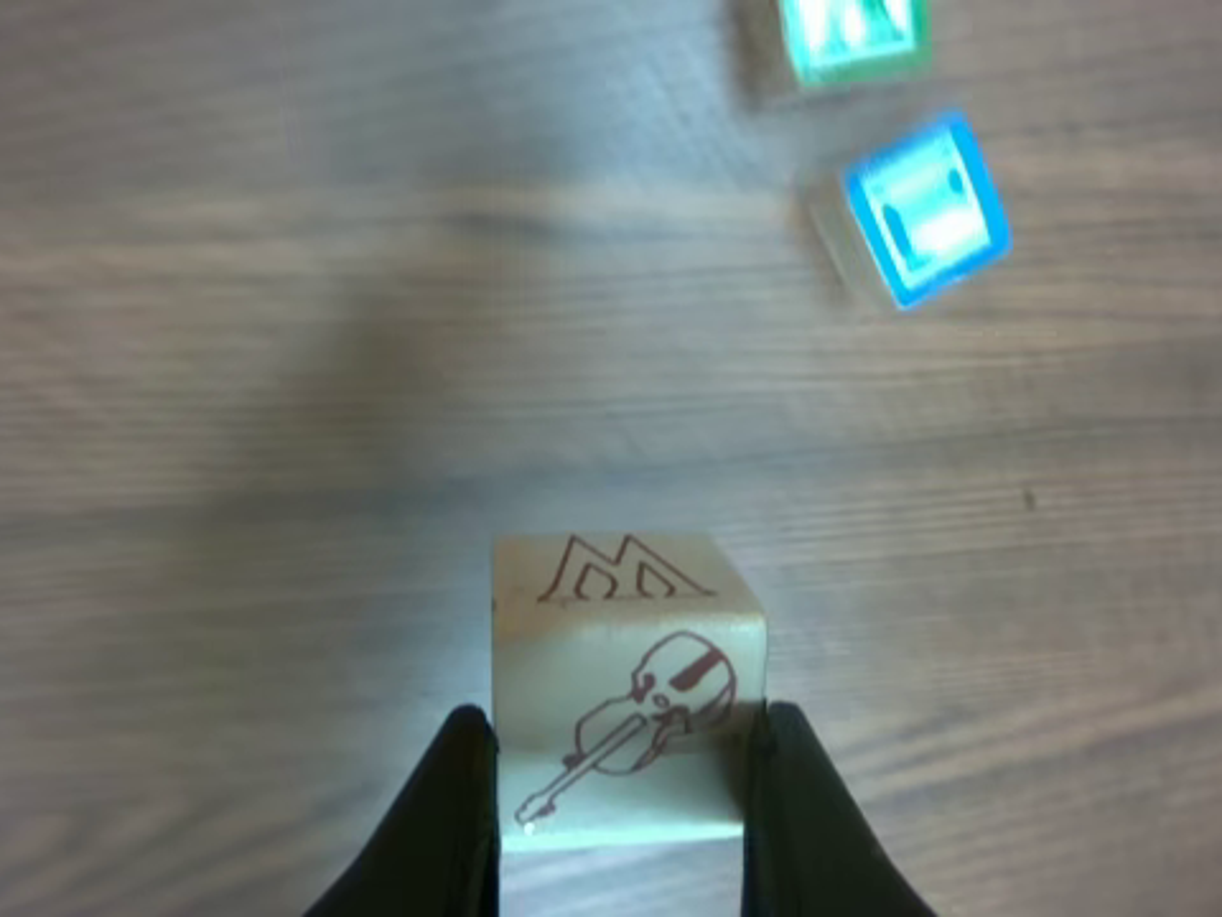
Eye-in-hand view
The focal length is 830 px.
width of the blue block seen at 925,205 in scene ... 0.030 m
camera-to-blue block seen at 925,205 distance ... 0.181 m
